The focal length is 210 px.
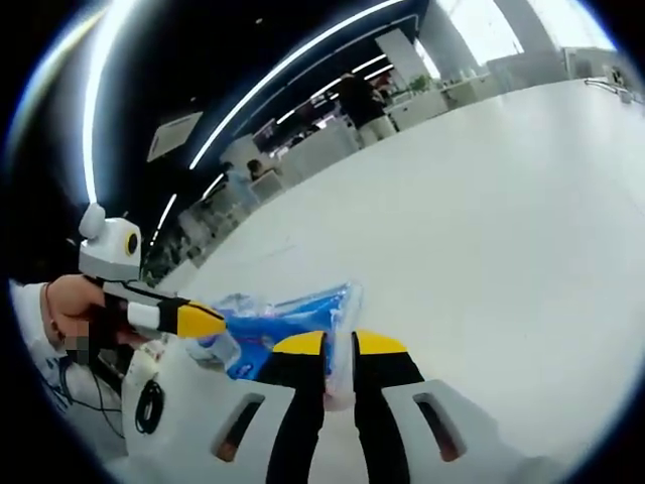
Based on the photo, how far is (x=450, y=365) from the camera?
0.090 metres

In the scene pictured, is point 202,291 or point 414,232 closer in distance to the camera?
point 414,232

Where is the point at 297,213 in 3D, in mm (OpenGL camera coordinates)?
(-96, 56, -547)

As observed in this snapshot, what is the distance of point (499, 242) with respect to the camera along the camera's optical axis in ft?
0.431

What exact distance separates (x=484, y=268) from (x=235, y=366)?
0.236 meters

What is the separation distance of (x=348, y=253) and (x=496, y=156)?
25.0cm

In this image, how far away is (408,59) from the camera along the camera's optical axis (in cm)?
374.2

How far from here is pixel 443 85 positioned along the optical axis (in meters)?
2.091

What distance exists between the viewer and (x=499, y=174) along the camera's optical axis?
18.9 cm

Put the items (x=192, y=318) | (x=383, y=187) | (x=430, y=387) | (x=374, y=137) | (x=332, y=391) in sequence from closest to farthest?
(x=430, y=387)
(x=332, y=391)
(x=192, y=318)
(x=383, y=187)
(x=374, y=137)

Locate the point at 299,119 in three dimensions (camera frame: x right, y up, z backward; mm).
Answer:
(-559, 1845, -3027)

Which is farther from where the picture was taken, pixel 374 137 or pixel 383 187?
pixel 374 137

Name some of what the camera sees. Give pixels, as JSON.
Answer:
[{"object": "black cable", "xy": [149, 398]}]

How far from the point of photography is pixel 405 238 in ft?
0.690

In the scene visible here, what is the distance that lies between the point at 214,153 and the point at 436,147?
5.559 metres

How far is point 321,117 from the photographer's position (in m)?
2.963

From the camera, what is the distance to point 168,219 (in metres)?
4.019

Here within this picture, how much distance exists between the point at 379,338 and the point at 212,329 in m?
0.159
